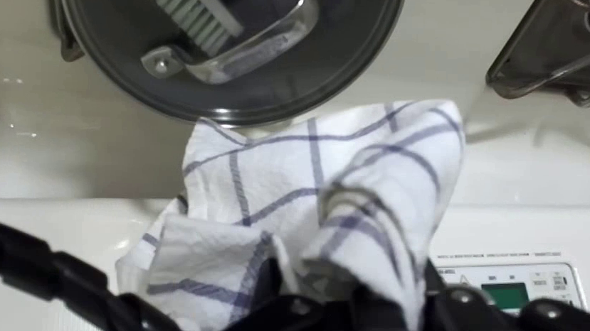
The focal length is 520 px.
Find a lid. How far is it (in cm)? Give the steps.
Location: (164, 35)
Opposite edges: (79, 43), (383, 43)
Size in the image = 383 − 79 = 304 px
True size ≈ 15.8 cm
Depth = focal length × true size ÷ size in the image = 520 × 15.8 ÷ 304 = 27.0 cm
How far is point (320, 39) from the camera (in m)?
0.275
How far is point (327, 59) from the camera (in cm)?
28.6
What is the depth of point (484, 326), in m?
0.110
